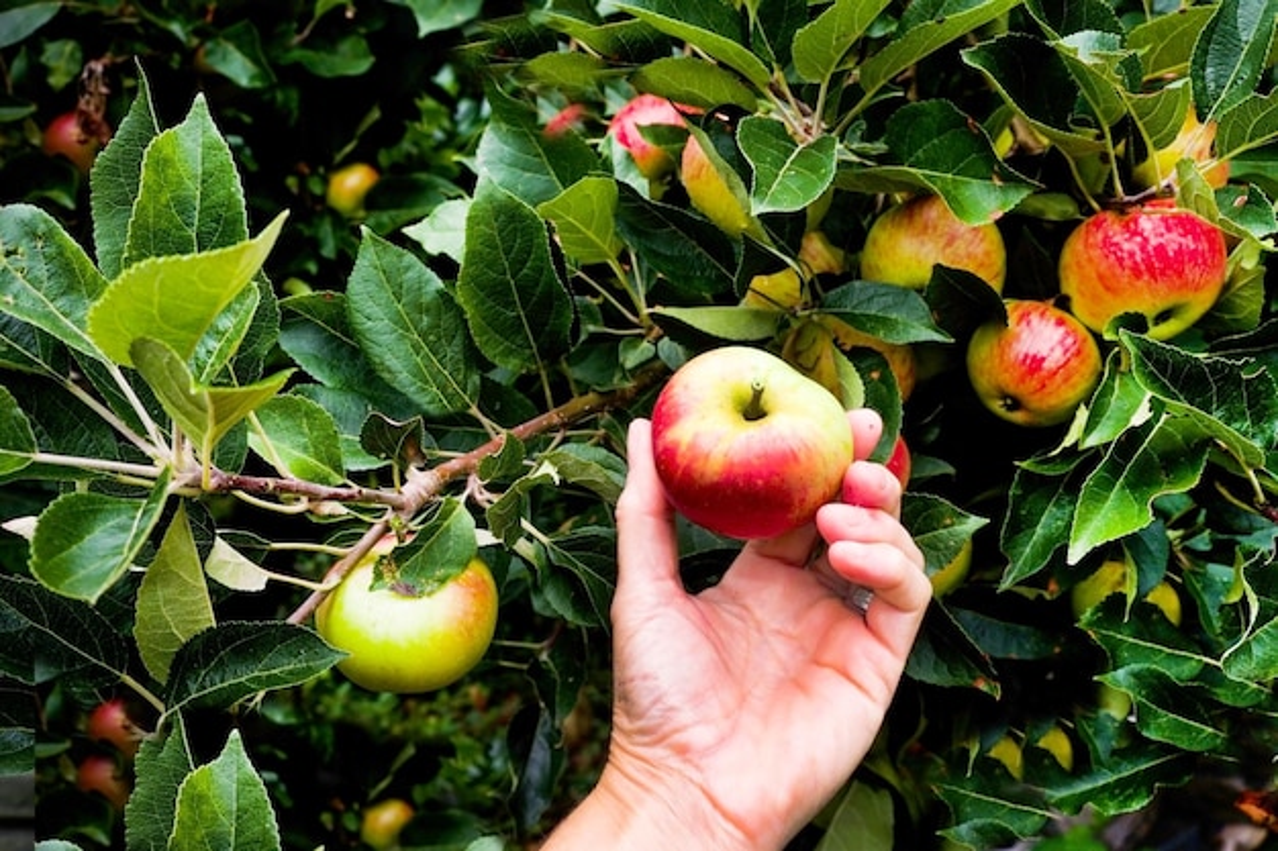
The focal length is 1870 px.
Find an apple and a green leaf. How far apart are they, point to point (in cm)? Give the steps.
Apple: pixel (748, 443), depth ≈ 63.5 cm
Green leaf: pixel (121, 178), depth ≈ 61.9 cm
Difference in the image plane ≈ 22.7 cm
Depth difference = 63.5 − 61.9 = 1.6 cm
Distance = √(difference in the image plane² + depth difference²) = √(22.7² + 1.6²) = 22.8 cm
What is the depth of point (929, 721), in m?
0.828
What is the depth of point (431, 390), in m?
0.714
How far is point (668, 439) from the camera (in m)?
0.652
